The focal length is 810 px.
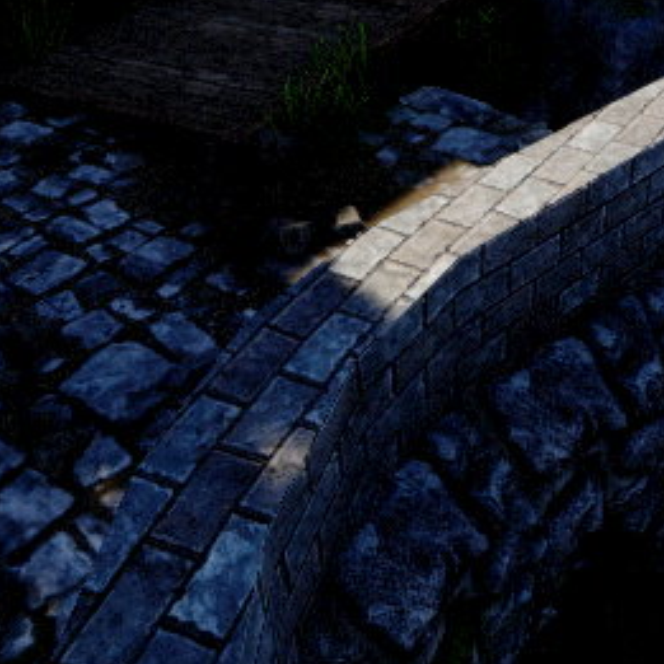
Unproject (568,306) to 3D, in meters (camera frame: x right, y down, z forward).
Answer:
(1.20, -0.14, 4.03)

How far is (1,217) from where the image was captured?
16.5 feet

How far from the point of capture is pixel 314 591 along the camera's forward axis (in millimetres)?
2896

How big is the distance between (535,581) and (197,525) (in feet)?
7.02

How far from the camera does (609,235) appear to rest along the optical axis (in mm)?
3957

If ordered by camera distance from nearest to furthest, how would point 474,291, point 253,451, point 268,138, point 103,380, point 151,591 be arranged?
point 151,591
point 253,451
point 474,291
point 103,380
point 268,138

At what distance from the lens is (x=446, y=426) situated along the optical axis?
3.63 meters

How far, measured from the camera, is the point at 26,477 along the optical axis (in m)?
3.45

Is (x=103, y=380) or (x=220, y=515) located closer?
(x=220, y=515)

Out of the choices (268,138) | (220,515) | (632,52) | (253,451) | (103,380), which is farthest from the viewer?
(632,52)

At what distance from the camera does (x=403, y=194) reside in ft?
16.0

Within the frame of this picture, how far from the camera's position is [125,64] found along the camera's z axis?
6.69 m

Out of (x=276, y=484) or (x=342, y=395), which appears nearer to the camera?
(x=276, y=484)

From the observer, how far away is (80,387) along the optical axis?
3.83 meters

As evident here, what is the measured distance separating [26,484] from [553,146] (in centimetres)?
277

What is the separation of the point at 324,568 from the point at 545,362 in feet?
5.08

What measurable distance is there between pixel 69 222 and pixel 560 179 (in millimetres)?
2901

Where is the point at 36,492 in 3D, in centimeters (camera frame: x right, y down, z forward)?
(-112, 59, 338)

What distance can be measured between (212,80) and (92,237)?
2.13 metres

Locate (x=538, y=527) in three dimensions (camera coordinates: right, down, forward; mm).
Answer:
(957, 870, 3837)

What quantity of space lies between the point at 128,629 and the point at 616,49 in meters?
7.19

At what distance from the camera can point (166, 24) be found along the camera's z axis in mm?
7403

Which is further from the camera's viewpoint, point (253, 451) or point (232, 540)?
point (253, 451)
